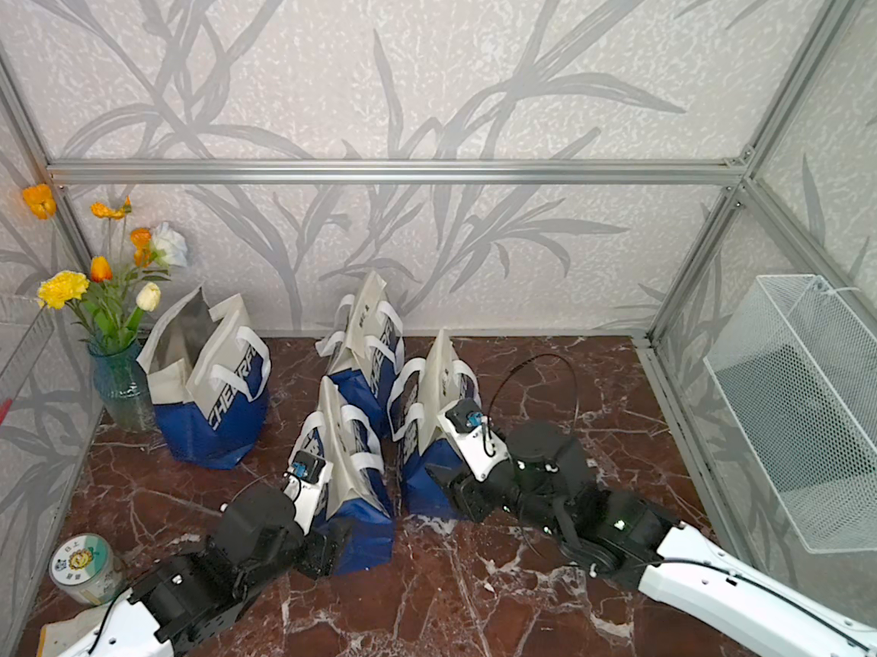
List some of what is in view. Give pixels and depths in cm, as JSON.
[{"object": "artificial flower bouquet", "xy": [109, 303], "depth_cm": 93.2}, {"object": "blue glass vase", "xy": [121, 381], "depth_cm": 98.9}, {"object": "white wire basket", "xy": [874, 475], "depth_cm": 60.9}, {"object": "round tape roll", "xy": [84, 567], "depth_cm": 81.5}]
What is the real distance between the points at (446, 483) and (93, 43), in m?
0.81
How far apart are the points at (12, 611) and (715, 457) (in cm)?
127.5
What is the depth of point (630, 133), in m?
0.94
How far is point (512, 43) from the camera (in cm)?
83.6
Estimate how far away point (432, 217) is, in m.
1.06
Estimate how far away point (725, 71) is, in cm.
86.2
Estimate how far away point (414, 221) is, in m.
1.07
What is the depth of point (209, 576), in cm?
56.6
